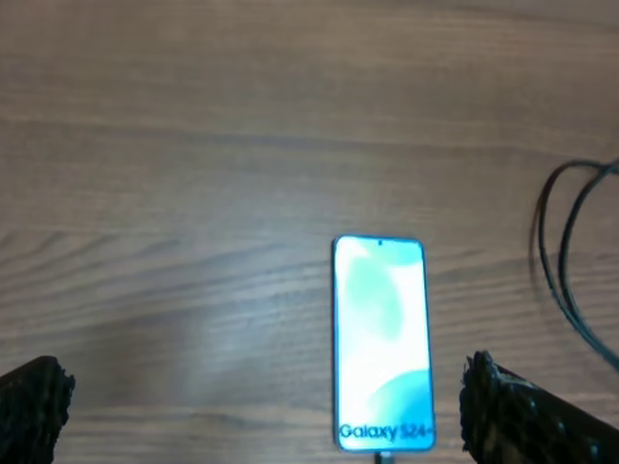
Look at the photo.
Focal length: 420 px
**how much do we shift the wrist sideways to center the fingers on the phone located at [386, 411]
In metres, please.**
For the phone located at [386, 411]: 0.084 metres to the right.

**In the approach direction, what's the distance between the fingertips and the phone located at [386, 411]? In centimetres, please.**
Roughly 14.5 centimetres ahead of the tips.

